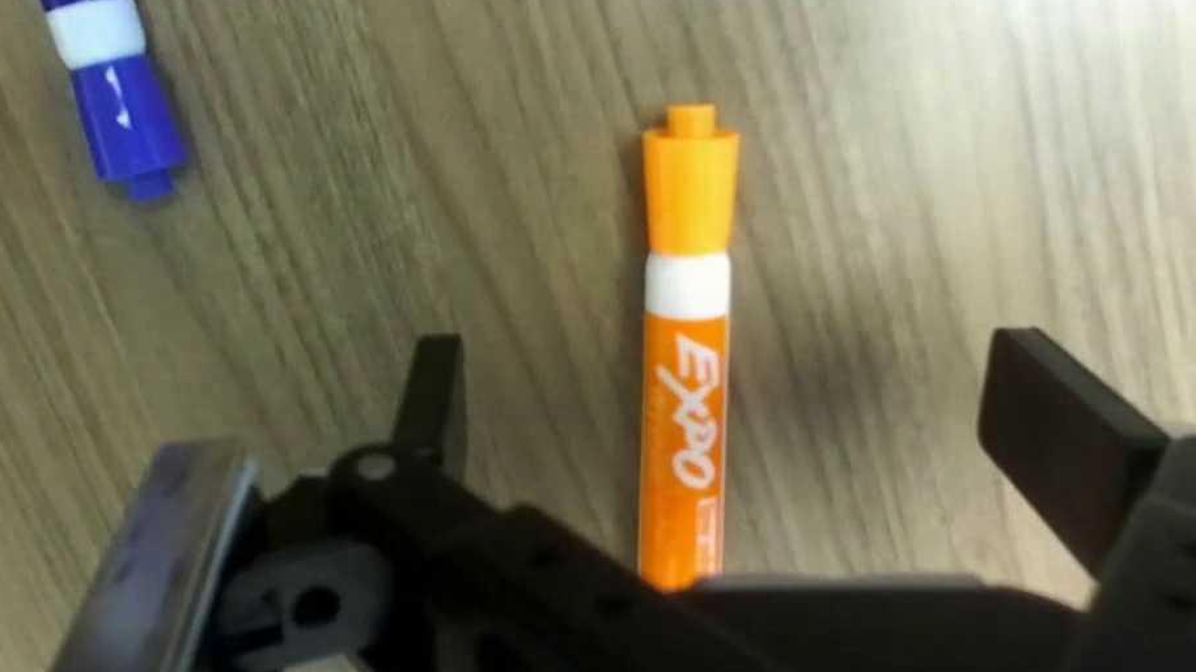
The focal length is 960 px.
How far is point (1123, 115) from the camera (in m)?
0.19
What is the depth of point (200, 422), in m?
0.23
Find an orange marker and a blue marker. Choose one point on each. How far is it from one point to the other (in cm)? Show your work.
Orange marker: at (688, 148), depth ≈ 19.2 cm
Blue marker: at (141, 145), depth ≈ 20.1 cm
Offset across the image ≈ 11.3 cm
Depth offset = 20.1 - 19.2 = 0.9 cm
Straight-line distance = √(offset across the image² + depth offset²) = √(11.3² + 0.9²) = 11.3 cm
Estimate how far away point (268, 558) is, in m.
0.11
